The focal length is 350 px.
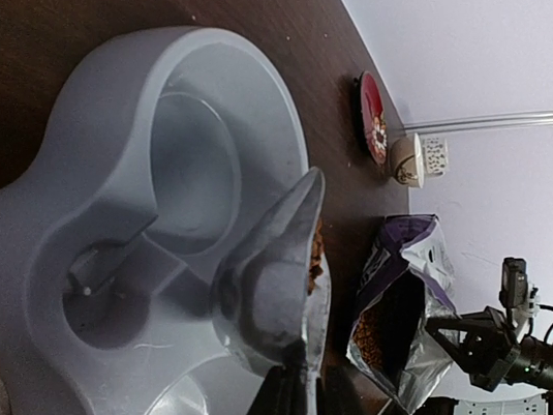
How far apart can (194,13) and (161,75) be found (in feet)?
0.39

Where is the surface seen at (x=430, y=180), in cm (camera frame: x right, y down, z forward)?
(45.2, -7.9, 95.3)

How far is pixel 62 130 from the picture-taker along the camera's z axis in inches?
4.71

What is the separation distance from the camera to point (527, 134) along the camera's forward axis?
0.82m

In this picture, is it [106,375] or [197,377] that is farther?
[197,377]

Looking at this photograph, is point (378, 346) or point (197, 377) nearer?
point (197, 377)

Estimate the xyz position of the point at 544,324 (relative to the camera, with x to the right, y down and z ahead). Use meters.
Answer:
(0.707, 0.319, 0.700)

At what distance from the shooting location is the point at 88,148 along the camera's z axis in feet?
0.36

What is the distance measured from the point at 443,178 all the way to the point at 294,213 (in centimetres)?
95.1

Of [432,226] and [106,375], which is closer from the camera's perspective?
[106,375]

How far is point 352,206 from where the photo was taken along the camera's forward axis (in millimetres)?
471

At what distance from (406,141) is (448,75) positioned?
24.2 centimetres

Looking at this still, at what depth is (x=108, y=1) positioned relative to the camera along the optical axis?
148 millimetres

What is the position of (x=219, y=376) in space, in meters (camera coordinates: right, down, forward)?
(-0.035, 0.098, 0.187)

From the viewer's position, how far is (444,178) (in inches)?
36.73

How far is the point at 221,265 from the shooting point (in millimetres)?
114

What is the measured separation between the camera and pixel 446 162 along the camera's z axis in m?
0.76

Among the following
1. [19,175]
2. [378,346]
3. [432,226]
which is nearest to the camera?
[19,175]

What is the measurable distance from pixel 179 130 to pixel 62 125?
0.233 ft

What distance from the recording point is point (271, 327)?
3.72 inches

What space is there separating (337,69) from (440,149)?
0.44 m

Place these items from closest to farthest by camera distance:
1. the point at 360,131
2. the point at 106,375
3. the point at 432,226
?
1. the point at 106,375
2. the point at 432,226
3. the point at 360,131

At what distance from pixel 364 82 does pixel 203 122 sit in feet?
1.28
